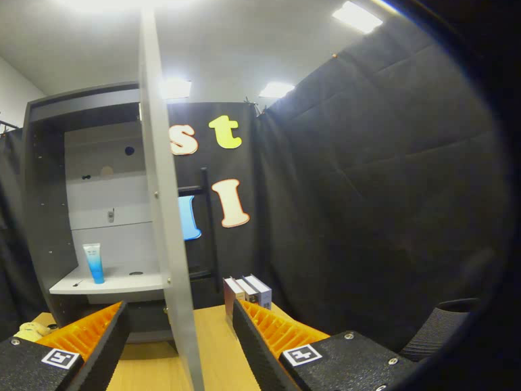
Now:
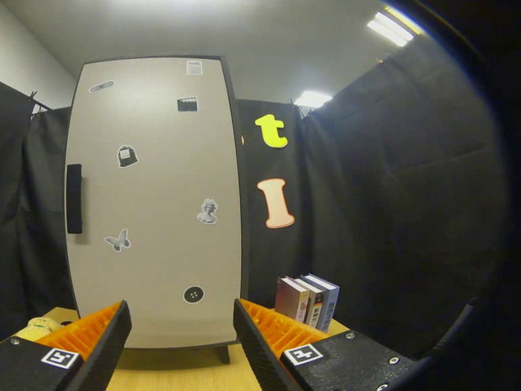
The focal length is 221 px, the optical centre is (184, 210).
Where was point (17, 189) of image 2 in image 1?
out of view
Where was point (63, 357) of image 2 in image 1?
on the gripper
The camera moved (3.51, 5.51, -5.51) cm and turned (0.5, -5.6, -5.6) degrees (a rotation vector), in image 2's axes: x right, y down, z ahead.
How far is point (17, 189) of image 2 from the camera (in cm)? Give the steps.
In image 1: out of view, so can't triangulate
Estimated depth ~ 107.8 cm
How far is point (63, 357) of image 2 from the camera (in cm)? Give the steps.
In image 1: it moves with the camera, so can't triangulate
Estimated depth ~ 6.1 cm
